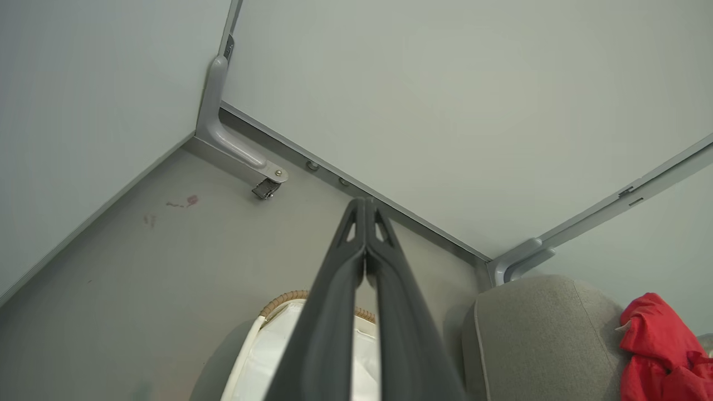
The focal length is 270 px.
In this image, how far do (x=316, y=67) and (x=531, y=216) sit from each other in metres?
0.687

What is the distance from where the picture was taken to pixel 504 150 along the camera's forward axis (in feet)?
2.074

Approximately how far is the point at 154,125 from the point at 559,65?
2.328ft

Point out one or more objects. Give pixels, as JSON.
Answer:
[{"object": "clothing", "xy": [662, 350]}]

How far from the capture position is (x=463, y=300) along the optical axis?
0.807 meters

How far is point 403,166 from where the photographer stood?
69.7 centimetres

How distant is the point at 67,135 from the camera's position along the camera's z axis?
0.818 ft

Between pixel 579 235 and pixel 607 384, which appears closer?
pixel 607 384

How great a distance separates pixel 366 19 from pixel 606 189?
71.0 centimetres

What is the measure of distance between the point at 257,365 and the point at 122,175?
33.8cm

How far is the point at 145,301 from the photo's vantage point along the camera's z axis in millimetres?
403

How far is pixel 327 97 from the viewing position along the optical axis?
0.602 m

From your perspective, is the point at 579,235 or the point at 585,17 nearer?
the point at 585,17

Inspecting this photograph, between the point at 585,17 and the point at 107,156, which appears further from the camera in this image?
the point at 585,17

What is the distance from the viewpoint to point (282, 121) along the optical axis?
2.150 ft

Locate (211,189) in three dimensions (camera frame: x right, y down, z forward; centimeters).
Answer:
(-31.7, -0.3, 58.0)

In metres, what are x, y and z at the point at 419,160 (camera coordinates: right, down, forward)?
(0.155, -0.078, 0.677)

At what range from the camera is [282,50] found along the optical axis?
1.802 feet
